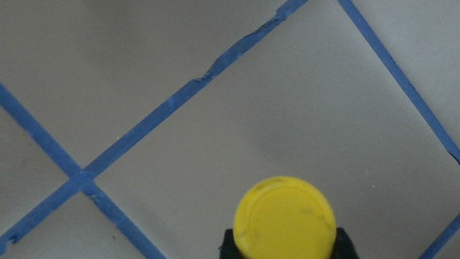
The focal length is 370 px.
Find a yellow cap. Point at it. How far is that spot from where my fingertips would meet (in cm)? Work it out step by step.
Where the fingertips would meet: pixel (283, 251), depth ≈ 16.0 cm
Yellow cap: pixel (284, 221), depth ≈ 14.8 cm
Ahead = object depth − fingertip depth = 14.8 − 16.0 = -1.2 cm
Right of the fingertips ≈ -0.1 cm
Down from the fingertips ≈ -1.6 cm
Distance = √(ahead² + right² + down²) = √((-1.2)² + (-0.1)² + (-1.6)²) = 2.0 cm
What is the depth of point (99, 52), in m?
0.256
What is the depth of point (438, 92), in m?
0.320
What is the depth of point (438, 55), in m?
0.319
